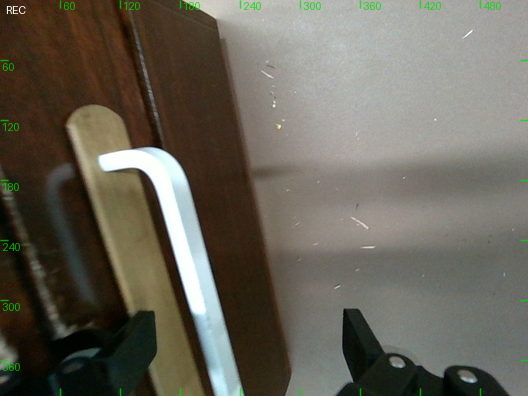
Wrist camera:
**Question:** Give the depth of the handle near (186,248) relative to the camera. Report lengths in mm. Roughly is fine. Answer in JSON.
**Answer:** {"value_mm": 133}

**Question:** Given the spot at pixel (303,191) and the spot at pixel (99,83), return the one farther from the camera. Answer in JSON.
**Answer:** {"value": "spot at pixel (303,191)"}

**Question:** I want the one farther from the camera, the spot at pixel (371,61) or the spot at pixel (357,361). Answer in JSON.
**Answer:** {"value": "spot at pixel (371,61)"}

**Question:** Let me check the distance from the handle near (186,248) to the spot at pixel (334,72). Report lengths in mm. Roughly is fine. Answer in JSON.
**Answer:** {"value_mm": 179}

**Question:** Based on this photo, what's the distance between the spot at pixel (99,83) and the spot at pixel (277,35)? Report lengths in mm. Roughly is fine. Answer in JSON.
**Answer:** {"value_mm": 155}

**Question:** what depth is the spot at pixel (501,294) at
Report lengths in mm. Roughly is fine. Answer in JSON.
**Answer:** {"value_mm": 245}

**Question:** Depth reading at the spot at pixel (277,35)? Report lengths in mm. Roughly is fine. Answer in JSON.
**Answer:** {"value_mm": 245}

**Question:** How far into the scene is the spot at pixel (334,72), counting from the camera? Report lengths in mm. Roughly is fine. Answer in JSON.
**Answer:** {"value_mm": 240}

